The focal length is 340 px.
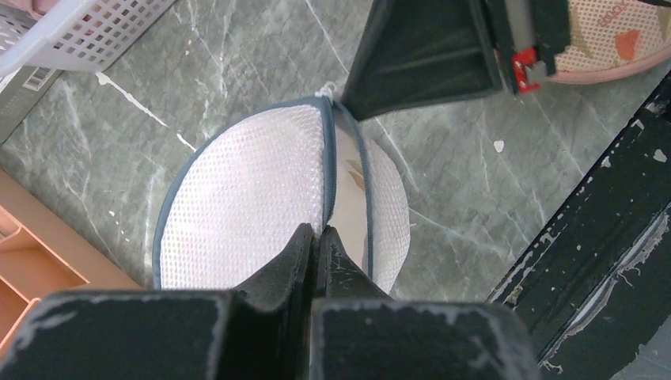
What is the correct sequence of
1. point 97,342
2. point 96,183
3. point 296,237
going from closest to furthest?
point 97,342
point 296,237
point 96,183

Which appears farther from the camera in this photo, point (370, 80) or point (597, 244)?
point (597, 244)

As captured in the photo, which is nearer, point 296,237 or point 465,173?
point 296,237

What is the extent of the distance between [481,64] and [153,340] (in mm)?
153

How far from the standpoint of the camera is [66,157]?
33.9 cm

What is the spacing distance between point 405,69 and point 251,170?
0.303 ft

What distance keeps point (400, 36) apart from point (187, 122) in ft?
0.82

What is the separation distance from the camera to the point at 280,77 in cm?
32.0

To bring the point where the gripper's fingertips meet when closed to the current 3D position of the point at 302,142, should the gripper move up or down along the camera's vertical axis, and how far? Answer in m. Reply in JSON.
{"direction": "up", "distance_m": 0.042}

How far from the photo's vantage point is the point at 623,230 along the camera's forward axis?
283 millimetres

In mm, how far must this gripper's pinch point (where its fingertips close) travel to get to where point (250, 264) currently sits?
50

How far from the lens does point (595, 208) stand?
0.941 ft

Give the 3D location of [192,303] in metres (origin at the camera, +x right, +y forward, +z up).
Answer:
(-0.014, 0.034, -0.011)

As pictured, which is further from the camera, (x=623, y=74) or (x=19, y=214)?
(x=19, y=214)

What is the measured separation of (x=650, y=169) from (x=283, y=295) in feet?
1.14

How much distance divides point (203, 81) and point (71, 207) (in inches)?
7.19

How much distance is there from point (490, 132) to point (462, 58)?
0.577 ft

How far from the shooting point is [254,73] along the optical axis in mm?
323

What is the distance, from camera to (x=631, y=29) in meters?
0.24

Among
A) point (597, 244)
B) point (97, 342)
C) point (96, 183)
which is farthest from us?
point (96, 183)

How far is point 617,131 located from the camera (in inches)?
11.37

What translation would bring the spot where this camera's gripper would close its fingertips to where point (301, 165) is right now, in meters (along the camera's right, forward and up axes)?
(-0.010, 0.021, 0.031)

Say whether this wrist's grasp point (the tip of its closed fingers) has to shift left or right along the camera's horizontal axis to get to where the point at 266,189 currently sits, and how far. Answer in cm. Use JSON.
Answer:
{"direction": "left", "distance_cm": 2.9}

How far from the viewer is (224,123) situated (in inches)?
12.76

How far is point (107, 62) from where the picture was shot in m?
0.33

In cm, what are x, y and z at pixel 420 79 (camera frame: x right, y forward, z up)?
(4.0, 15.9, 5.2)

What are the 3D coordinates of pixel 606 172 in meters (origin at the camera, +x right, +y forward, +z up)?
(0.231, 0.287, 0.016)
